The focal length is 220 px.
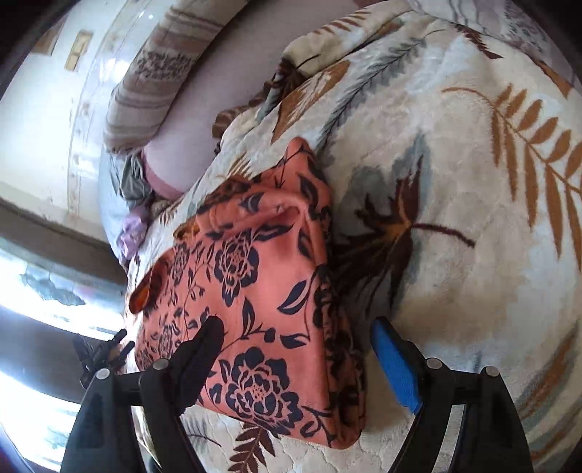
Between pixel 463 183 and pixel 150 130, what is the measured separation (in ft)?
1.904

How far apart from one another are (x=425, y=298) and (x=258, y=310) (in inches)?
4.25

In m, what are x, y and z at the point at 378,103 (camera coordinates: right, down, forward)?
(0.081, -0.148, 0.169)

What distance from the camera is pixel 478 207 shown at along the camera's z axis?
95 millimetres

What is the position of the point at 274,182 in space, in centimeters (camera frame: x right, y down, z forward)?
(-1.8, -6.7, 19.5)

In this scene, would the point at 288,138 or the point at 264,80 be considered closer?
the point at 288,138

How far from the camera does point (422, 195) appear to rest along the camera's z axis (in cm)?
12.2

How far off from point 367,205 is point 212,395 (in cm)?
20.2

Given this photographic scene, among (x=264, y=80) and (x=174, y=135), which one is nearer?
(x=264, y=80)

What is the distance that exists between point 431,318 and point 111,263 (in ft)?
5.027

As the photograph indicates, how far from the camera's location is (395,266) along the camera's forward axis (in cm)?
12.8

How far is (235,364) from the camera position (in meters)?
0.150

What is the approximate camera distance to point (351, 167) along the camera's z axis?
0.173m

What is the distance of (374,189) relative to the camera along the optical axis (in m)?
0.152

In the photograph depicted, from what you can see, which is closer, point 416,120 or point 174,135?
point 416,120

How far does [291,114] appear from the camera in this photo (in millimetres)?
280

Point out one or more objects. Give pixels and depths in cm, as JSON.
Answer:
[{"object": "blanket", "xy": [454, 218], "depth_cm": 10.5}]

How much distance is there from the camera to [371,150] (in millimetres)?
161
